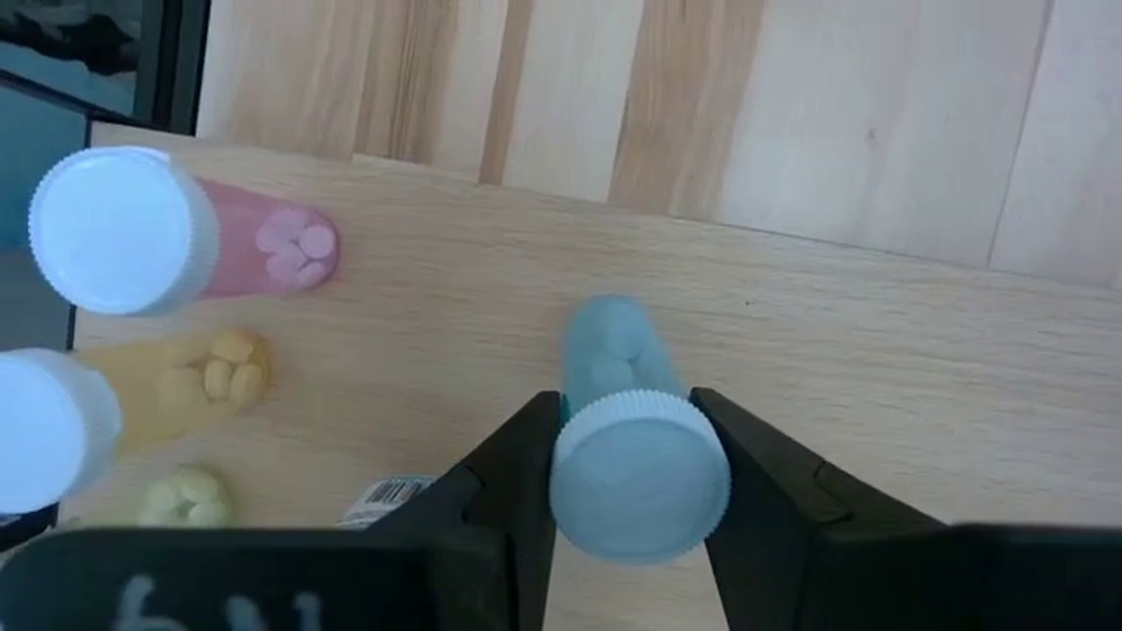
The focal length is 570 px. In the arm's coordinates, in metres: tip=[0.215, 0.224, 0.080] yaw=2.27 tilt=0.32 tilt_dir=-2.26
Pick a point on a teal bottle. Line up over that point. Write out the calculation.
Teal bottle: pixel (630, 440)
Going straight down, the gripper lands at: (623, 417)
Offset right in the image ~ 0.000 m
Offset up in the image ~ 0.004 m
Image right, in the arm's axes = (cos(yaw), sin(yaw)) = (cos(2.27), sin(2.27)) = (-0.644, 0.765)
Image up, in the arm's axes = (-sin(yaw), cos(yaw)) = (-0.765, -0.644)
Move = offset right * image right + offset up * image up = 0.000 * (-0.644, 0.765) + 0.004 * (-0.765, -0.644) = (-0.003, -0.003) m
Target = tip + move = (0.215, 0.224) + (-0.003, -0.003) = (0.212, 0.221) m
Distance to move = sqrt((-0.003)**2 + (-0.003)**2) = 0.004 m
Lined up before moving (within 0.02 m)? 0.004 < 0.02, so yes
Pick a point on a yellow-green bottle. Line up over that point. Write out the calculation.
Yellow-green bottle: pixel (184, 500)
Going straight down, the gripper lands at: (623, 417)
Offset right in the image ~ -0.112 m
Offset up in the image ~ -0.029 m
Image right, in the arm's axes = (cos(yaw), sin(yaw)) = (cos(2.27), sin(2.27)) = (-0.644, 0.765)
Image up, in the arm's axes = (-sin(yaw), cos(yaw)) = (-0.765, -0.644)
Move = offset right * image right + offset up * image up = -0.112 * (-0.644, 0.765) + (-0.029) * (-0.765, -0.644) = (0.094, -0.067) m
Target = tip + move = (0.215, 0.224) + (0.094, -0.067) = (0.309, 0.157) m
Distance to move = sqrt(0.094**2 + (-0.067)**2) = 0.115 m
Lined up before moving (within 0.02 m)? 0.115 >= 0.02, so no
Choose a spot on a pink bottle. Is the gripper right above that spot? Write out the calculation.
Pink bottle: pixel (167, 237)
Going straight down, the gripper lands at: (623, 417)
Offset right in the image ~ -0.072 m
Offset up in the image ~ 0.033 m
Image right, in the arm's axes = (cos(yaw), sin(yaw)) = (cos(2.27), sin(2.27)) = (-0.644, 0.765)
Image up, in the arm's axes = (-sin(yaw), cos(yaw)) = (-0.765, -0.644)
Move = offset right * image right + offset up * image up = -0.072 * (-0.644, 0.765) + 0.033 * (-0.765, -0.644) = (0.021, -0.076) m
Target = tip + move = (0.215, 0.224) + (0.021, -0.076) = (0.236, 0.148) m
Distance to move = sqrt(0.021**2 + (-0.076)**2) = 0.079 m
Lined up (within 0.02 m)? 0.079 >= 0.02, so no
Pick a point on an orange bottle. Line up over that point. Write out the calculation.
Orange bottle: pixel (106, 402)
Going straight down, the gripper lands at: (623, 417)
Offset right in the image ~ -0.088 m
Offset up in the image ~ 0.006 m
Image right, in the arm's axes = (cos(yaw), sin(yaw)) = (cos(2.27), sin(2.27)) = (-0.644, 0.765)
Image up, in the arm's axes = (-sin(yaw), cos(yaw)) = (-0.765, -0.644)
Move = offset right * image right + offset up * image up = -0.088 * (-0.644, 0.765) + 0.006 * (-0.765, -0.644) = (0.052, -0.071) m
Target = tip + move = (0.215, 0.224) + (0.052, -0.071) = (0.267, 0.153) m
Distance to move = sqrt(0.052**2 + (-0.071)**2) = 0.088 m
Lined up before moving (within 0.02 m)? 0.088 >= 0.02, so no
